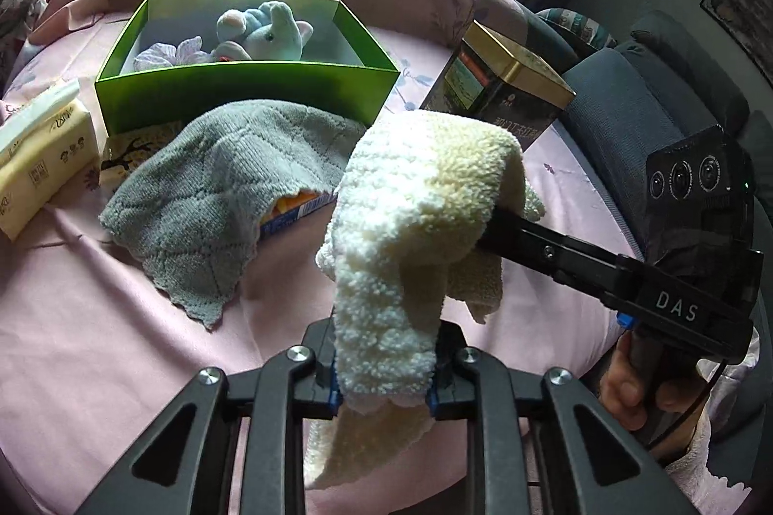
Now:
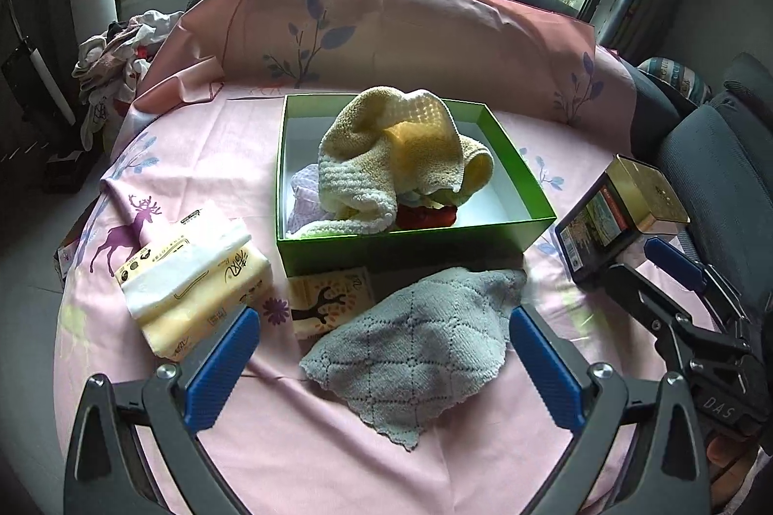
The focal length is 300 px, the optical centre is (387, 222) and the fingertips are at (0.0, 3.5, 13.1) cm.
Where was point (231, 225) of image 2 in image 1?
[66, 85]
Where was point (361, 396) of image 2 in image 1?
[152, 250]
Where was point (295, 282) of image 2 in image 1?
[113, 139]
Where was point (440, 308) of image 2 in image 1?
[231, 122]
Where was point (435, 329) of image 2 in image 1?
[222, 143]
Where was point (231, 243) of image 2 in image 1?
[61, 97]
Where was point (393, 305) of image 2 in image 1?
[188, 131]
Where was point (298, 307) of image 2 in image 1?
[107, 158]
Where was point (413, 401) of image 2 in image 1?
[205, 250]
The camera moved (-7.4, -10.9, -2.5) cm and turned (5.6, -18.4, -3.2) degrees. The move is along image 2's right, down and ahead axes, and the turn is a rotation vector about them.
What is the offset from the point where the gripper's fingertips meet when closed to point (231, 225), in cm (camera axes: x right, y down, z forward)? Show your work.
In image 1: (66, 85)
Lens distortion: too large to triangulate
Depth ≈ 21.4 cm
Right of the camera ≈ -12.4 cm
Down from the camera ≈ 0.3 cm
Offset = (right, down, depth) - fingertips = (-12.4, 0.3, 21.4) - (0.0, 3.5, 13.1) = (-12.4, -3.2, 8.3) cm
Between the fingers? no
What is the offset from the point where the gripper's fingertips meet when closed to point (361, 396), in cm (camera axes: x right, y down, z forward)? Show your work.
In image 1: (152, 250)
Lens distortion: too large to triangulate
Depth ≈ 20.4 cm
Right of the camera ≈ -2.1 cm
Down from the camera ≈ 13.6 cm
Offset = (right, down, depth) - fingertips = (-2.1, 13.6, 20.4) - (0.0, 3.5, 13.1) = (-2.1, 10.1, 7.3) cm
Between the fingers? no
